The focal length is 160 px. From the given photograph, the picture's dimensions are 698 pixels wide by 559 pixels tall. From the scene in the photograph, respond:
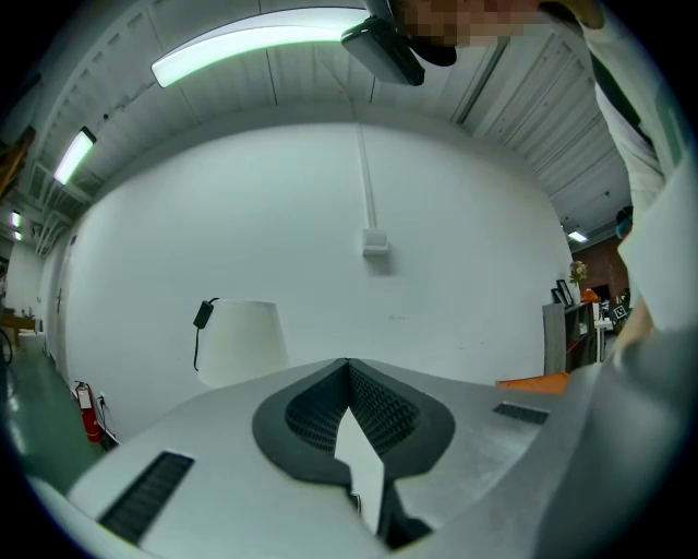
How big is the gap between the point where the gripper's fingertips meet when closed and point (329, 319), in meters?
0.429

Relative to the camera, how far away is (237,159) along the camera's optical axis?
0.674 meters

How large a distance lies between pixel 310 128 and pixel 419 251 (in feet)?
3.119

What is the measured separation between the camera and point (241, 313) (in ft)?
0.970

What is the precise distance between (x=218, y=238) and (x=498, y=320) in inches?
49.16

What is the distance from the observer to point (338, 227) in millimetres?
609

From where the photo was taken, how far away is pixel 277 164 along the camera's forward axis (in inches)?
26.50

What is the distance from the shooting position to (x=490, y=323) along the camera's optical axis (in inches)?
22.29

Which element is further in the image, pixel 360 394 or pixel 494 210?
pixel 494 210

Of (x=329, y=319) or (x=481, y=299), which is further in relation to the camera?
(x=481, y=299)

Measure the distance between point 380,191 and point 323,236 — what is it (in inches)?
13.05

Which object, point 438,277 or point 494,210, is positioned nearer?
point 438,277

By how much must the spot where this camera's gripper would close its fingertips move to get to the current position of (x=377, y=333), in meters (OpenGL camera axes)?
(0.088, -0.128, -0.417)

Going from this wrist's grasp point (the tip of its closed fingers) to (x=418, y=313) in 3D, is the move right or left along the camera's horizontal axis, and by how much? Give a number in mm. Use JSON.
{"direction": "right", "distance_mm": 237}

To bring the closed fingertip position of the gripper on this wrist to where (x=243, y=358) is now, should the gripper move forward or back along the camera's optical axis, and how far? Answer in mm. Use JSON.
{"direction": "forward", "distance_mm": 153}

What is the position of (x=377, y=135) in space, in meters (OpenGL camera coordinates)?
(0.170, 0.842, -0.785)

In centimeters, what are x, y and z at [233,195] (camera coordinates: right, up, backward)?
(-52.3, 37.7, -61.6)

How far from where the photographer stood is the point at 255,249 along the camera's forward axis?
1.849ft

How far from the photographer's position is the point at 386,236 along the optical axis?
0.616 m

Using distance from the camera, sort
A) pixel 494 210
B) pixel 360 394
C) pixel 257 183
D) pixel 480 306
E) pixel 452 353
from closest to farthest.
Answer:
pixel 360 394 < pixel 452 353 < pixel 480 306 < pixel 257 183 < pixel 494 210

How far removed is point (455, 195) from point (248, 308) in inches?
38.95

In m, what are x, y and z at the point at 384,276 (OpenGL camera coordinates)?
(0.125, 0.007, -0.575)

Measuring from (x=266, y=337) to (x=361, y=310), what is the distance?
31.4 cm

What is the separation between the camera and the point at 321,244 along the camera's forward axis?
0.587 m

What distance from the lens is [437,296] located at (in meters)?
0.574

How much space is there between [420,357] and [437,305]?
20.1 cm

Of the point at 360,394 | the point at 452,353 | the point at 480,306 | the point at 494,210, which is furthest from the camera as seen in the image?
the point at 494,210
